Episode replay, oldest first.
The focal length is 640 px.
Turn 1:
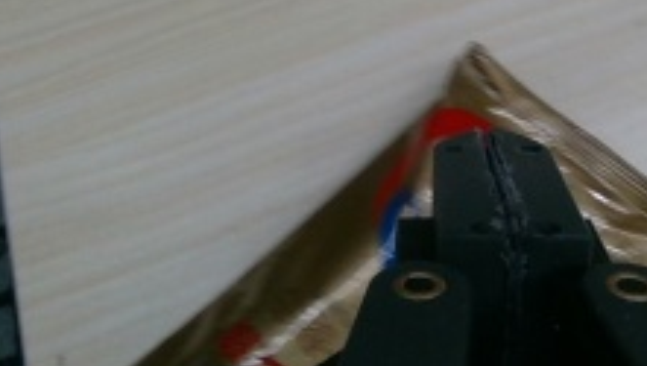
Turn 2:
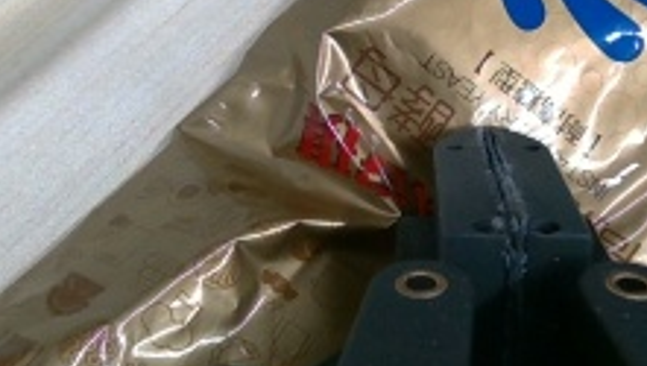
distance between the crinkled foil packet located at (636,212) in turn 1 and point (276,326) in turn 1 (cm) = 11.1
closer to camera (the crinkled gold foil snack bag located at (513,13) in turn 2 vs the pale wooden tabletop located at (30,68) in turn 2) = crinkled gold foil snack bag
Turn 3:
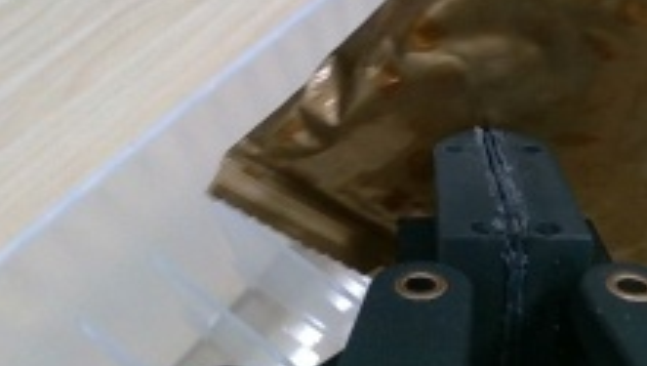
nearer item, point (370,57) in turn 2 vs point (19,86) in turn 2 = point (370,57) in turn 2
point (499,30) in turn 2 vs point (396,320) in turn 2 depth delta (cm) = 2.6
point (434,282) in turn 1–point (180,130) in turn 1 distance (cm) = 17.6
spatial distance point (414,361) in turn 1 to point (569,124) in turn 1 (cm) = 15.5
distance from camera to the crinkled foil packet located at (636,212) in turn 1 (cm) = 17.8
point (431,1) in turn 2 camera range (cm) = 8.9
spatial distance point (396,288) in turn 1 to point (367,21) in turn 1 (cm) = 17.9
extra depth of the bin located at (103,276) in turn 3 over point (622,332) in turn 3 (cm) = 15.1
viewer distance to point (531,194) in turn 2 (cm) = 7.7
